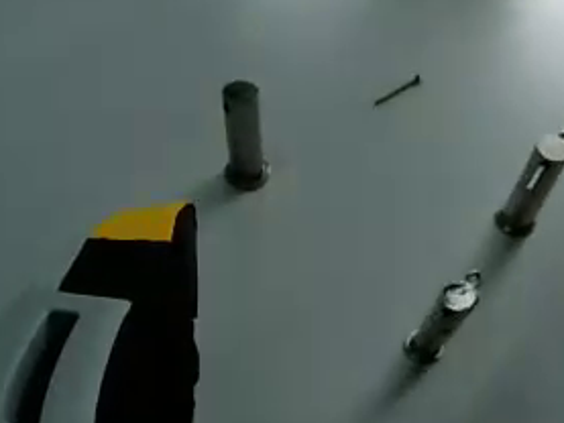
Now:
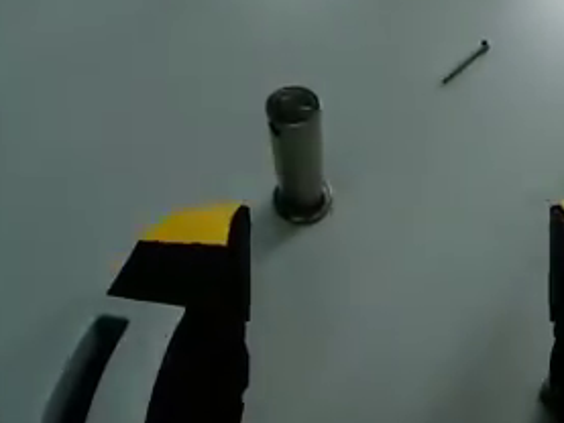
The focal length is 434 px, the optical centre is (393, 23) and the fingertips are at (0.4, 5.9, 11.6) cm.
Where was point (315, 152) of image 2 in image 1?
[254, 130]
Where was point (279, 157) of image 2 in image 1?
[229, 131]
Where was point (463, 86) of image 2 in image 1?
[394, 109]
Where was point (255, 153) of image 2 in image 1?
[218, 138]
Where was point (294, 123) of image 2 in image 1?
[239, 104]
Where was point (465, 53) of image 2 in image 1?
[399, 83]
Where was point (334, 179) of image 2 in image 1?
[273, 161]
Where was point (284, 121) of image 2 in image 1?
[232, 100]
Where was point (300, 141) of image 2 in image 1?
[244, 118]
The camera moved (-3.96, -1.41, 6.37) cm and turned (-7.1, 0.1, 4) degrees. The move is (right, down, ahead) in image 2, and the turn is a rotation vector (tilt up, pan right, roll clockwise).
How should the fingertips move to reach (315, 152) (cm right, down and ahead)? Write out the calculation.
Match in image 1: (254, 130)
Lens distortion: small
Without the rotation = (254, 130) rotated by (7.1, -0.1, -4) degrees = (262, 84)
Parallax in y = 84 - 152 = -68 px
Pixels from centre = 84 - 23 = 61 px
Depth = (focal length × move down - pixels from centre × move ahead) / parallax = (434 × (-1.41) - 61 × 6.37) / (-68) = (-611.94 - 388.57) / (-68) = -1000.51 / (-68) = 14.7 cm
Right of the camera ≈ -2.8 cm
Down from the camera ≈ 4.6 cm
Offset = (right, down, depth) - fingertips = (-2.8, 4.6, 14.7) - (0.4, 5.9, 11.6) = (-3.2, -1.3, 3.1) cm
Would the fingertips close on that exact spot? no
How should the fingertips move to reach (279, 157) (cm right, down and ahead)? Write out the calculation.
Match in image 1: (229, 131)
Lens distortion: large, but it has little effect on this depth
Without the rotation = (229, 131) rotated by (7.1, -0.1, -4) degrees = (238, 86)
Parallax in y = 86 - 157 = -71 px
Pixels from centre = 86 - 23 = 63 px
Depth = (focal length × move down - pixels from centre × move ahead) / parallax = (434 × (-1.41) - 63 × 6.37) / (-71) = (-611.94 - 401.31) / (-71) = -1013.25 / (-71) = 14.3 cm
Right of the camera ≈ -3.9 cm
Down from the camera ≈ 4.7 cm
Offset = (right, down, depth) - fingertips = (-3.9, 4.7, 14.3) - (0.4, 5.9, 11.6) = (-4.3, -1.2, 2.7) cm
Would the fingertips close on that exact spot? no
